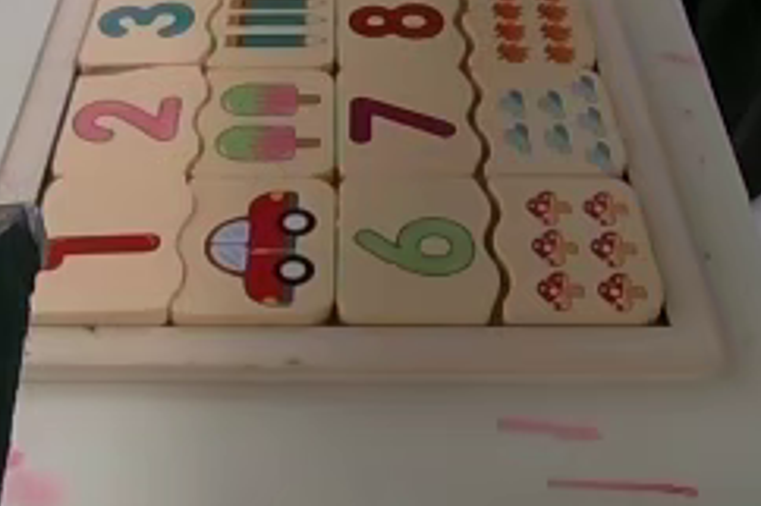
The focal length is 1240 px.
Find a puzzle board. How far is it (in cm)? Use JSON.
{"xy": [334, 136], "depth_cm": 24.9}
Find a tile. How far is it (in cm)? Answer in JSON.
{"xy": [259, 246], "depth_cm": 22.3}
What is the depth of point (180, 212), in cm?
22.9
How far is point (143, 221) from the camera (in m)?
0.227
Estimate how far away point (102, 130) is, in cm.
24.9
